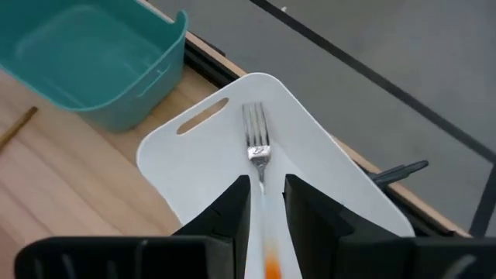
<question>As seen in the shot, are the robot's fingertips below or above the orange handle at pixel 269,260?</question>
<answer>In the shot, the robot's fingertips are above the orange handle at pixel 269,260.</answer>
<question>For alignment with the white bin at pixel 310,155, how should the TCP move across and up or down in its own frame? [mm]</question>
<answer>The sideways and vertical offset from the gripper's axis to the white bin at pixel 310,155 is 53 mm to the right and 47 mm down.</answer>
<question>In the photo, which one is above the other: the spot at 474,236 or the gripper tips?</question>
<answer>The gripper tips appear above the spot at 474,236 in the photo.</answer>
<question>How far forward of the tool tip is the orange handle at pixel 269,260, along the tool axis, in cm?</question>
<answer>8.6 cm.</answer>
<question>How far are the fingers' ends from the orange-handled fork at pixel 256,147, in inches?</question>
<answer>About 6.2 in from the orange-handled fork at pixel 256,147.</answer>
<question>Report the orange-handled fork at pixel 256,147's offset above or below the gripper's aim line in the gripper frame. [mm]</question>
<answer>The up/down move of the end effector in its own frame that lines it up with the orange-handled fork at pixel 256,147 is 44 mm down.</answer>
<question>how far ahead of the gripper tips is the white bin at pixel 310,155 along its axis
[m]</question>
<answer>0.137 m along the approach axis.</answer>
